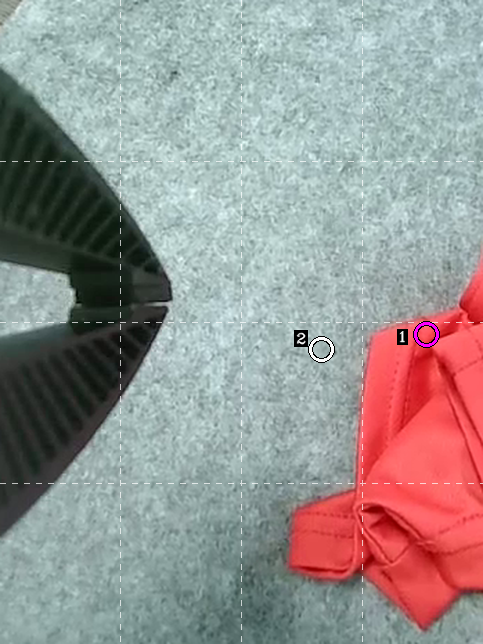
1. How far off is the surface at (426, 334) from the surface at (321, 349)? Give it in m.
0.04 m
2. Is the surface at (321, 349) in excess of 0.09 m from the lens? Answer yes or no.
yes
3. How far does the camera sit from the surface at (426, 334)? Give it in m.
0.21 m
